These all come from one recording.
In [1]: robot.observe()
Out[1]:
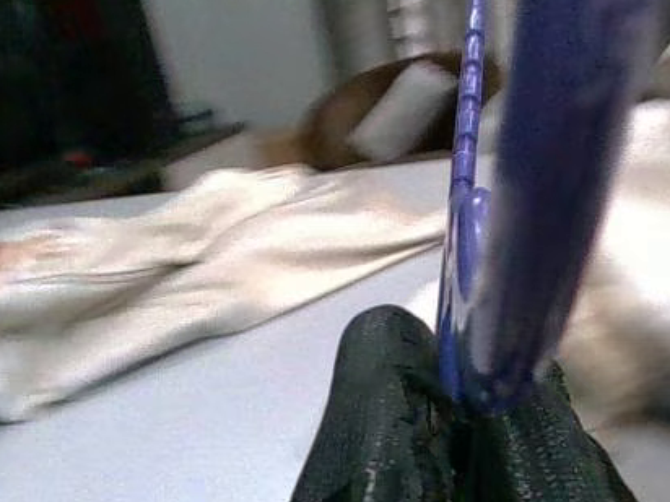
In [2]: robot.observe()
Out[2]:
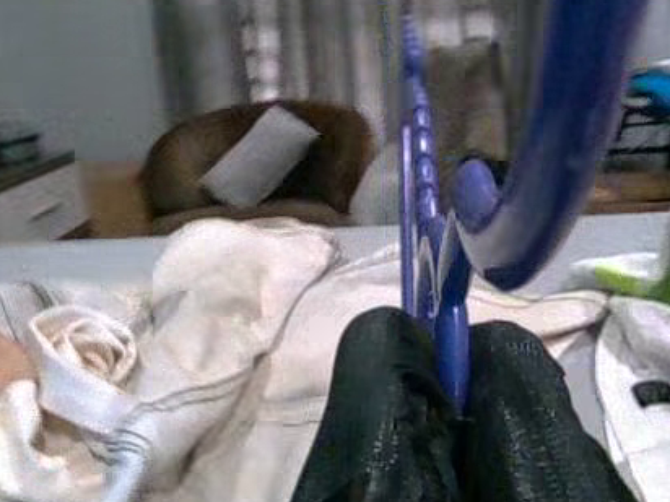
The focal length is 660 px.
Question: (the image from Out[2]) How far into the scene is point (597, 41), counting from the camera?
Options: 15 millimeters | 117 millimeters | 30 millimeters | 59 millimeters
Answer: 59 millimeters

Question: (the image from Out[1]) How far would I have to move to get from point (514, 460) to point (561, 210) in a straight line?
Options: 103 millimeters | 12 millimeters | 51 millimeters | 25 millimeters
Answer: 25 millimeters

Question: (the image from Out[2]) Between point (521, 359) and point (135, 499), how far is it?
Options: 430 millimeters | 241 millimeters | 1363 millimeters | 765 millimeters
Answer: 241 millimeters

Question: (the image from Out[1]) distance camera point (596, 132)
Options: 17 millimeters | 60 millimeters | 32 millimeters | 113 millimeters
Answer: 60 millimeters

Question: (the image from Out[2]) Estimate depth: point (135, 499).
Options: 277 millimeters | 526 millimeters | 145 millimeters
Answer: 277 millimeters

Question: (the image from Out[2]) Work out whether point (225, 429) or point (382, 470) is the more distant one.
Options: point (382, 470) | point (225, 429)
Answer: point (225, 429)

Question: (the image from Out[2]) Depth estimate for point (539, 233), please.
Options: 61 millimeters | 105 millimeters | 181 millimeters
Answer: 61 millimeters

